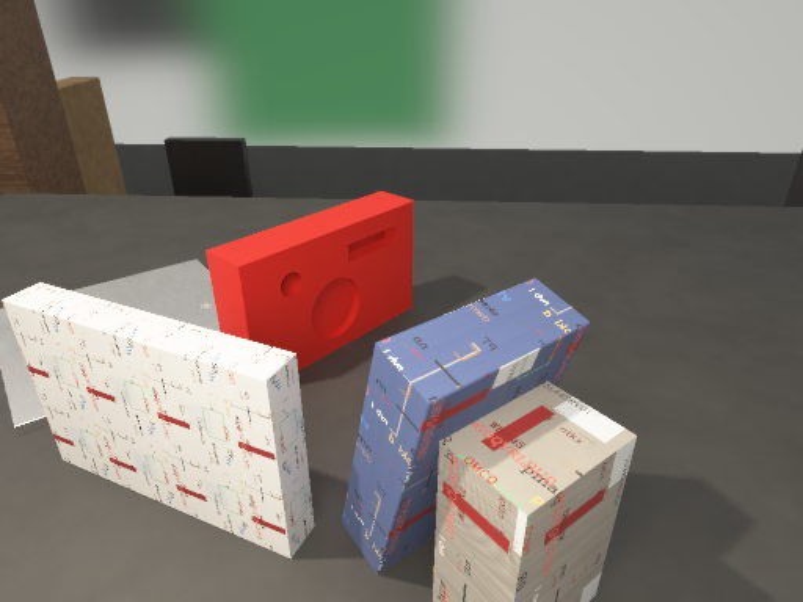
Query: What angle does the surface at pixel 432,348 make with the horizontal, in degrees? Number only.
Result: 15
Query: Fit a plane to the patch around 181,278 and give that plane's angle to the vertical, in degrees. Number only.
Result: 90
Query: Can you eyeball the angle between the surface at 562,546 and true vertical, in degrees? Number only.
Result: 0
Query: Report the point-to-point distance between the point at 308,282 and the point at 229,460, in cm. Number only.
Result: 17.0
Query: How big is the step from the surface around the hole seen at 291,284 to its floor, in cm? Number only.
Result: 1.9
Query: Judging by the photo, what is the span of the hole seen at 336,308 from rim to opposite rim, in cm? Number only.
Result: 5.2
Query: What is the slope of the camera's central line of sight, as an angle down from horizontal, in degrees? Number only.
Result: 29
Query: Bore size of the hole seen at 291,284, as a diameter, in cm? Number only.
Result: 1.9
